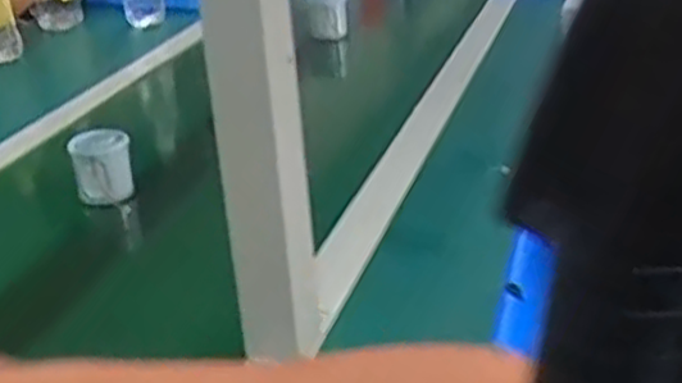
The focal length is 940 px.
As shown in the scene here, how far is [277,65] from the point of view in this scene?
540 mm

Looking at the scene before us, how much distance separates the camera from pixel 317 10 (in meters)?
1.341

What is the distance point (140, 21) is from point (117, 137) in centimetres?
68.8

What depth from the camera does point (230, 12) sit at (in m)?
0.516

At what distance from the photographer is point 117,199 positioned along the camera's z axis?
88.2 centimetres

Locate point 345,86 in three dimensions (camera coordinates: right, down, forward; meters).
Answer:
(0.007, -0.159, 1.422)

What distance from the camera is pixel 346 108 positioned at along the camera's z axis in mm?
1433

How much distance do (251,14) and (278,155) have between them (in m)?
0.087

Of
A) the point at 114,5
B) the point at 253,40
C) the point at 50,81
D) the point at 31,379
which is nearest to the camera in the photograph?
the point at 31,379

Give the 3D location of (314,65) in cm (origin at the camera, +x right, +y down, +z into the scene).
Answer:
(-3.8, -18.4, 137.5)

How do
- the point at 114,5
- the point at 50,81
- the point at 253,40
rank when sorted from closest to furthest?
the point at 253,40
the point at 50,81
the point at 114,5

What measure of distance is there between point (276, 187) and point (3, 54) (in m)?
0.977

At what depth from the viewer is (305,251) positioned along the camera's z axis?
1.940ft

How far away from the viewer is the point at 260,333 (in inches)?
23.96

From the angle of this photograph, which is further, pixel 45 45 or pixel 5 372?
pixel 45 45

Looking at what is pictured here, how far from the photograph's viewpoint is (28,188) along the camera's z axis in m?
1.511

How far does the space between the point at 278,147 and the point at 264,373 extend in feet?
0.642

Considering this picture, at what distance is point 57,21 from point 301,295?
114.1cm

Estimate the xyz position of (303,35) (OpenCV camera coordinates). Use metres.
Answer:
(-0.054, -0.225, 1.345)

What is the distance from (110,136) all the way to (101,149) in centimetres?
1.7

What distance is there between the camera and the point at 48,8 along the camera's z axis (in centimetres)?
156.3

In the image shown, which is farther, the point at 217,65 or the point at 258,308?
the point at 258,308

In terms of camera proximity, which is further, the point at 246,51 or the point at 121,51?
the point at 121,51
